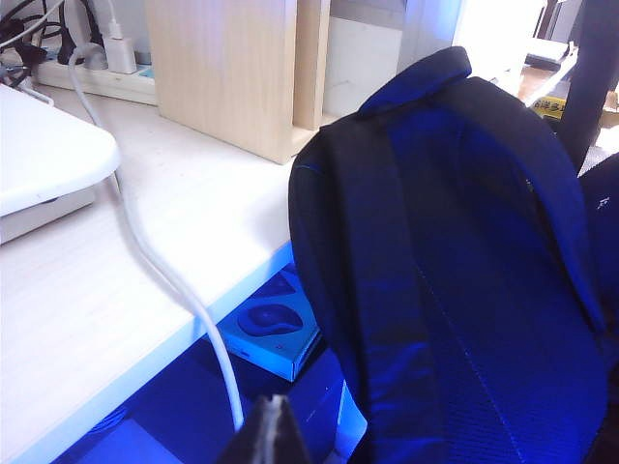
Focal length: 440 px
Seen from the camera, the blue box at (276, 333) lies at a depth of 64.5 centimeters.
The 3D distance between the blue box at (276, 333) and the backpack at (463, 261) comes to 32.4 centimeters.
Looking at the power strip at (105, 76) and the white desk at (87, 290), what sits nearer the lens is the white desk.
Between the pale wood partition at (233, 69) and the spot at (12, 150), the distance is 22.1 centimeters.
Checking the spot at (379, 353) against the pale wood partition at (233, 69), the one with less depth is the spot at (379, 353).
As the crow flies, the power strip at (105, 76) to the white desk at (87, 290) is 40.1 centimeters.
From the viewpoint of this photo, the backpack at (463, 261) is 42.2 centimeters away.
